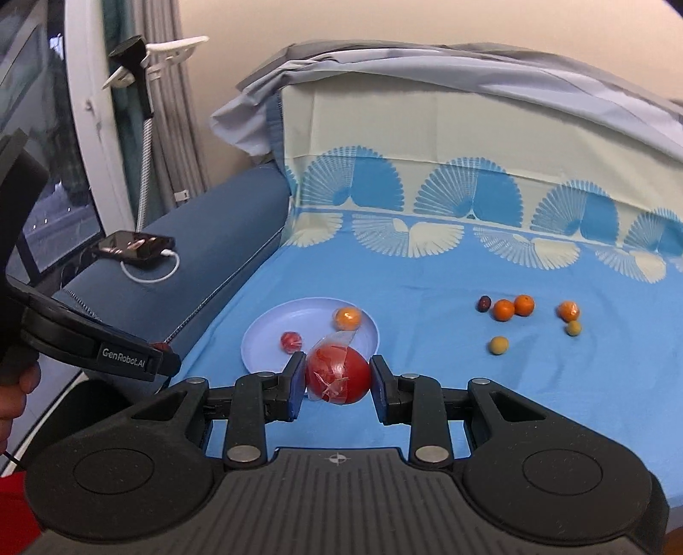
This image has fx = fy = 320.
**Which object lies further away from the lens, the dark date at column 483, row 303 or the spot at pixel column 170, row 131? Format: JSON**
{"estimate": "spot at pixel column 170, row 131"}

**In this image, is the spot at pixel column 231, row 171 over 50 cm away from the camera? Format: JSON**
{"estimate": true}

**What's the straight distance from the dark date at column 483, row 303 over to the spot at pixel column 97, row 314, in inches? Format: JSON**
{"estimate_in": 23.1}

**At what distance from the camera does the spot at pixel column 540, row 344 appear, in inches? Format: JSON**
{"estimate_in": 16.3}

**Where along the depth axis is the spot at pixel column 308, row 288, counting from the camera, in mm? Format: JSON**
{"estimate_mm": 606}

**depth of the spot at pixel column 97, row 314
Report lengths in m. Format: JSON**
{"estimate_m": 0.336}

